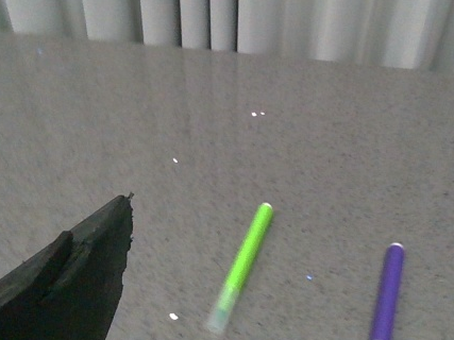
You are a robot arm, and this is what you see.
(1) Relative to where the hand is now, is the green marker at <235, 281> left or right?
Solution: left
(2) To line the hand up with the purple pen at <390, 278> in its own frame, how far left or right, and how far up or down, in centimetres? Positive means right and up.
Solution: (8.7, -19.8)
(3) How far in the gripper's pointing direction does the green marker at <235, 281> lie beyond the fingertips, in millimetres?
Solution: 141
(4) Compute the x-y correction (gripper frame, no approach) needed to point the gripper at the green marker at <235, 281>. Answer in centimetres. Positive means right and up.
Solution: (-3.2, -19.5)
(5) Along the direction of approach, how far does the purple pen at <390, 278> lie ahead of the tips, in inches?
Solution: 5.7
